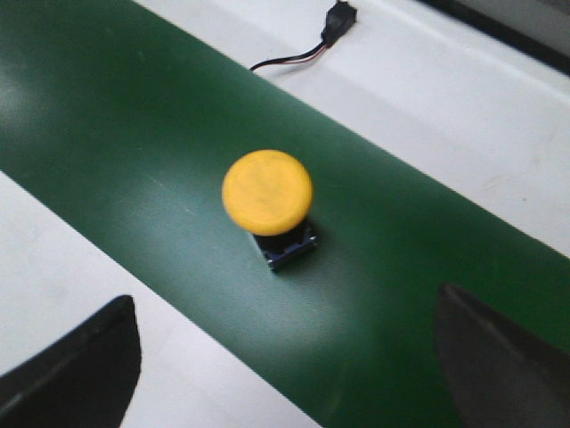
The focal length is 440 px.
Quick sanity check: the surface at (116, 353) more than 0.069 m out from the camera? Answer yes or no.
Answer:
Yes
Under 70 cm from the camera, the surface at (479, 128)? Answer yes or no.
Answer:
Yes
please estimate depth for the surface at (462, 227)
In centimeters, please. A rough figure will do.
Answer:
About 25 cm
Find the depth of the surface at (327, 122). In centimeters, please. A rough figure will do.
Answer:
About 27 cm
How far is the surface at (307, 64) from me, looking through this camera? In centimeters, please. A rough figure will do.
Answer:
About 37 cm
